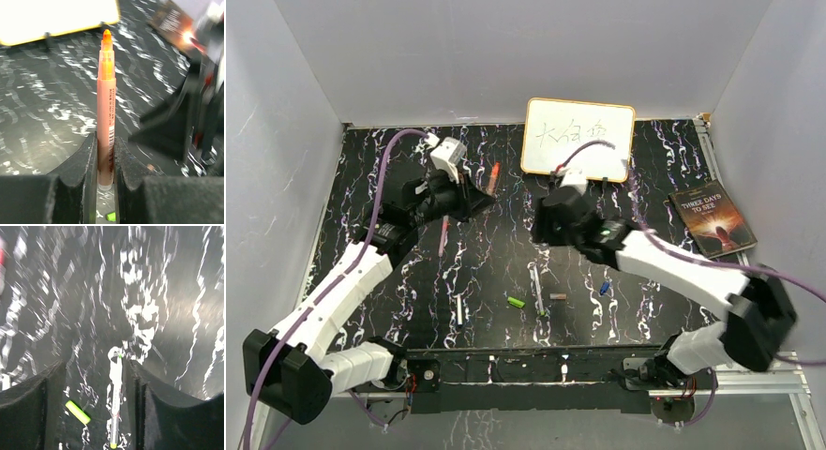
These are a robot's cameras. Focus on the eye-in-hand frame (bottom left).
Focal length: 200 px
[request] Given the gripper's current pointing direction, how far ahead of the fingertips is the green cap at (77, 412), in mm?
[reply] Approx. 29 millimeters.
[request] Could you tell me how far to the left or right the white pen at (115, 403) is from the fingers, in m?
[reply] Maybe 0.023 meters to the right.
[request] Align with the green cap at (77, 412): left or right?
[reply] left
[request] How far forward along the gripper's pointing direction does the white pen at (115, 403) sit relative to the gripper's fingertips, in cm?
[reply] 3.3 centimeters ahead.
